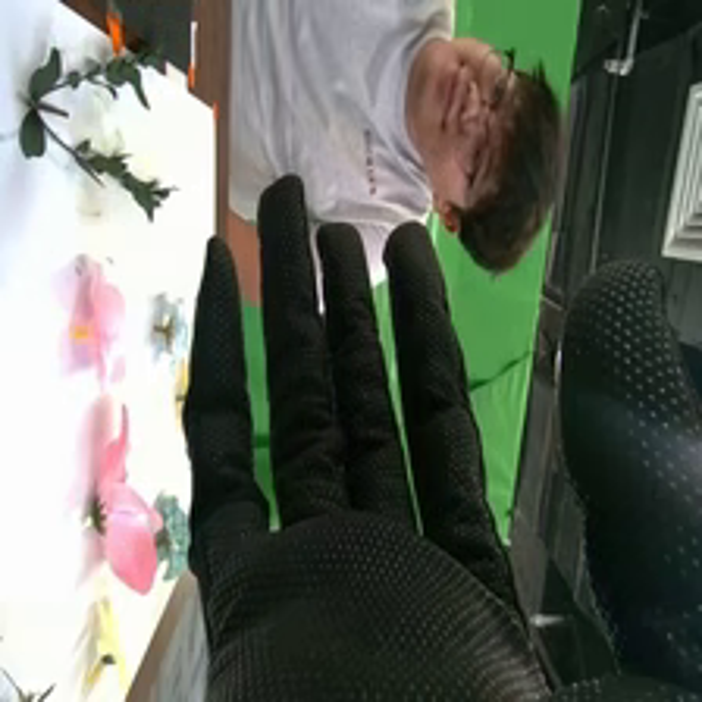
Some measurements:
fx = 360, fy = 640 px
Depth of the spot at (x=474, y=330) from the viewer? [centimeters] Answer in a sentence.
Relative to the camera, the spot at (x=474, y=330) sits at a depth of 154.5 centimeters.
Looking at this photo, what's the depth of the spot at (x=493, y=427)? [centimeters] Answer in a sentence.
From where the picture was taken, the spot at (x=493, y=427) is about 160.9 centimeters away.
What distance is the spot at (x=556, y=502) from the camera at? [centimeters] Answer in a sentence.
In camera coordinates, the spot at (x=556, y=502) has a depth of 242.2 centimeters.
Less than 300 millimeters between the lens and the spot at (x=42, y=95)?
Yep
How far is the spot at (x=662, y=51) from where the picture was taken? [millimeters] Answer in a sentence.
From where the picture was taken, the spot at (x=662, y=51) is about 1932 millimeters away.
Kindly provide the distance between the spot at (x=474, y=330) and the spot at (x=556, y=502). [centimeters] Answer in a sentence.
The estimated distance from the spot at (x=556, y=502) to the spot at (x=474, y=330) is 138.9 centimeters.
